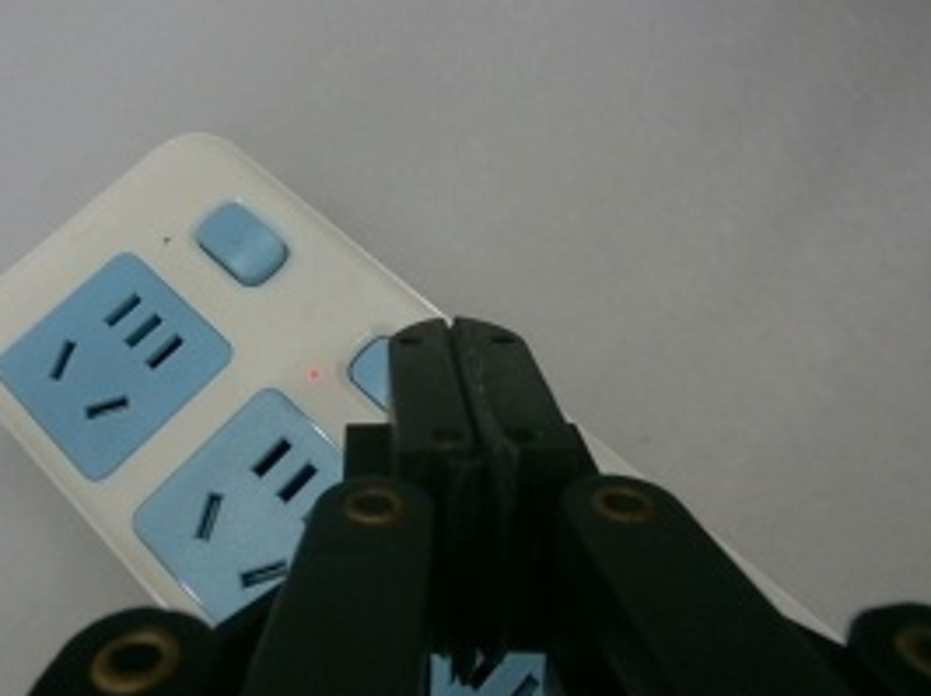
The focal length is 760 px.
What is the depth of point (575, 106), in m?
0.198
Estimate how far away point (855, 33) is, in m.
0.205
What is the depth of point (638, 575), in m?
0.062
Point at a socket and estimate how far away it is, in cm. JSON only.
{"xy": [110, 361], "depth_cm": 14.2}
